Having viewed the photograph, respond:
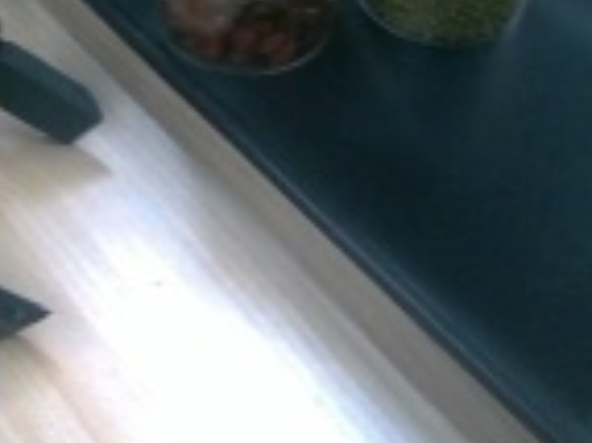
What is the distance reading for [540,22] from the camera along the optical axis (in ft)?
1.098

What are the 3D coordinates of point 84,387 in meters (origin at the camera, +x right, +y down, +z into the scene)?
(-0.062, 0.048, 0.261)

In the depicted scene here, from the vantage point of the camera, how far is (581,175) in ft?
0.970

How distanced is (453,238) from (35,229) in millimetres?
133

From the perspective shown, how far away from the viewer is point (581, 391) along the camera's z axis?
25.2 cm

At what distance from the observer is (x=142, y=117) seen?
31.7 cm

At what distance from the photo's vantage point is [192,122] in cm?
31.7

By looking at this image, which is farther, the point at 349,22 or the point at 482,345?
the point at 349,22

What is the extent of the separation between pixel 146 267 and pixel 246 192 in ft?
0.140

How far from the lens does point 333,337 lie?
27.4cm

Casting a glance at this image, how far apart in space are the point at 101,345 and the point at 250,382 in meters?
0.046

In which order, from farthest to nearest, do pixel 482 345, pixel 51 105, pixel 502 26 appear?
pixel 502 26 > pixel 51 105 > pixel 482 345

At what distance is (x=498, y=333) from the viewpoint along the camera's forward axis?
261mm

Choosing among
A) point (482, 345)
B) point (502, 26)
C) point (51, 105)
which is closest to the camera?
point (482, 345)

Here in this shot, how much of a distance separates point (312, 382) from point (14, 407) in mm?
86

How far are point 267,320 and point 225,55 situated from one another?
0.092 meters

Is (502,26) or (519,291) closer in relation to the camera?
(519,291)

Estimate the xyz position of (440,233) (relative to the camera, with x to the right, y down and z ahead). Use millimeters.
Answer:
(44, 4, 280)

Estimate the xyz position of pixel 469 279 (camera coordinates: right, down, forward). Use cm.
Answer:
(5.1, 1.7, 27.1)

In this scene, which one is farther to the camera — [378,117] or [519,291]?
[378,117]

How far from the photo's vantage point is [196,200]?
299 millimetres

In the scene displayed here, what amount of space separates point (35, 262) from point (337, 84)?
11.8 cm

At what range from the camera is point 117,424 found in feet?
0.837
